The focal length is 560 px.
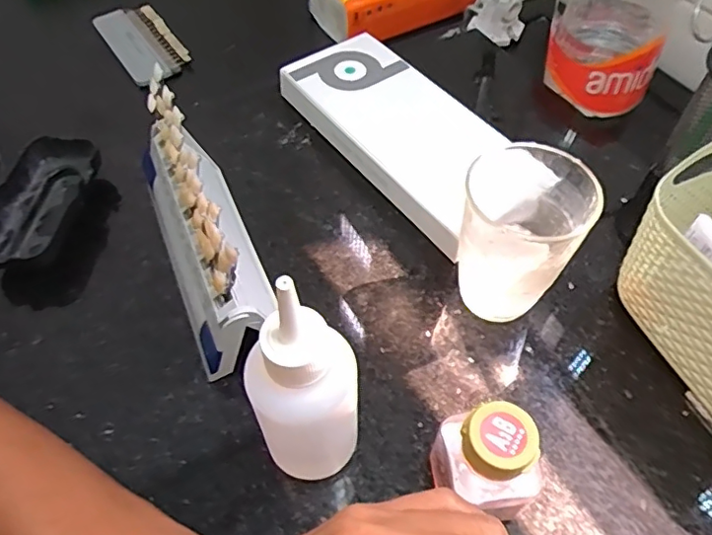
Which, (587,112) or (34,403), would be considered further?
(587,112)

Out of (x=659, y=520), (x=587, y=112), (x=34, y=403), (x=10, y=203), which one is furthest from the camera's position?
(x=587, y=112)

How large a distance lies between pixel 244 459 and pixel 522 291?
0.174m

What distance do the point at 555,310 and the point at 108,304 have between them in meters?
0.281

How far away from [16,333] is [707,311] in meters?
0.387

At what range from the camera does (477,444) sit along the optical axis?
9.11 inches

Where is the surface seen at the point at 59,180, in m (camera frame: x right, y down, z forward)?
(-0.216, -0.064, 0.409)

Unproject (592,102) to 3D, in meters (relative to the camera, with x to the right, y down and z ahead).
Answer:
(0.198, -0.138, 0.470)

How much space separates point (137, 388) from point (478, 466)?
0.196 m

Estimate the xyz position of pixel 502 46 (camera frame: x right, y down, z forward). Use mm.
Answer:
(141, -212, 541)

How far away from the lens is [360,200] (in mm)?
403

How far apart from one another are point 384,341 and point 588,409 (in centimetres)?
12.0

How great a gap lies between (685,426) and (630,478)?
0.153 ft

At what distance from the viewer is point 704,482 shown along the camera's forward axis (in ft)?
0.947

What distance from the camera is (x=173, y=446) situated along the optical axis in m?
0.302

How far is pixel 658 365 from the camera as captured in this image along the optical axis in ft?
1.079

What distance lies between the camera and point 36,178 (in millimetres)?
404

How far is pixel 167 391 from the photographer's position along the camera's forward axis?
319 millimetres

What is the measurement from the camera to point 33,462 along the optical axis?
0.801ft

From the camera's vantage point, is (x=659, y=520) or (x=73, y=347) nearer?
(x=659, y=520)

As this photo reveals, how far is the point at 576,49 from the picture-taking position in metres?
0.460

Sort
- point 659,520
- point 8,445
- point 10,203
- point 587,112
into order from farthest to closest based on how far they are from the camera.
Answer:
point 587,112 → point 10,203 → point 659,520 → point 8,445
